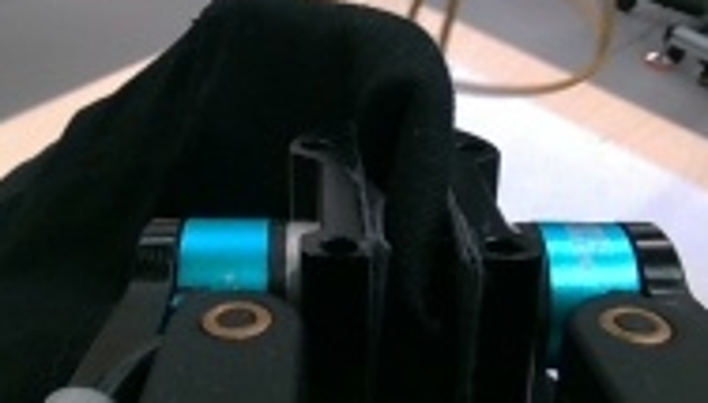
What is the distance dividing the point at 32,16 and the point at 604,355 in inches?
78.36

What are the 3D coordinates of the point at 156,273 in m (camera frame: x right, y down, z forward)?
(-0.021, 0.007, 0.085)

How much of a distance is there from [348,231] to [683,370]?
34 millimetres

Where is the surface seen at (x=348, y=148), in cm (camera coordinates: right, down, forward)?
(-0.1, -0.7, 11.4)

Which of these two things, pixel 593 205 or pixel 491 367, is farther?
pixel 593 205

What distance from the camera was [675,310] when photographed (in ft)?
0.25

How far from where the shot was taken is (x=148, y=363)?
72mm

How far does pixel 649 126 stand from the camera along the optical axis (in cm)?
73.8

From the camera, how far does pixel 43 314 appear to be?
14.8cm

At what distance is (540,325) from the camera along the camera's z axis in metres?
0.09

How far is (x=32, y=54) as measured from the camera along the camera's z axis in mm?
1734

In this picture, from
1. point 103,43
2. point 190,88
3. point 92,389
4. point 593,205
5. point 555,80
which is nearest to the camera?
point 92,389

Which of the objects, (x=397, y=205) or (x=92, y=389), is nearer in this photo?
(x=92, y=389)

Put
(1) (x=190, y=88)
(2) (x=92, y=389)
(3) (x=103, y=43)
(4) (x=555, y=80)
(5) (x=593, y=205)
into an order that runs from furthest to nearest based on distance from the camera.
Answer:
(3) (x=103, y=43)
(4) (x=555, y=80)
(5) (x=593, y=205)
(1) (x=190, y=88)
(2) (x=92, y=389)

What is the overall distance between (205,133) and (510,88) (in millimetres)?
605

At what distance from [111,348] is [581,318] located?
4.2 cm

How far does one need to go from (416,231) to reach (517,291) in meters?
0.01

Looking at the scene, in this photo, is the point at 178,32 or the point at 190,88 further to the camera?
the point at 178,32

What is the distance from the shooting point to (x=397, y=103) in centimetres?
11.8

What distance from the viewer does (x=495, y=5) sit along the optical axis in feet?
7.54

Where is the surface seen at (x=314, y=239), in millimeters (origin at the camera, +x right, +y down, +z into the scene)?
(-4, 4, 84)

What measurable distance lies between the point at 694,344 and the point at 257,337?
0.04 meters

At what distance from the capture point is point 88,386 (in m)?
0.07
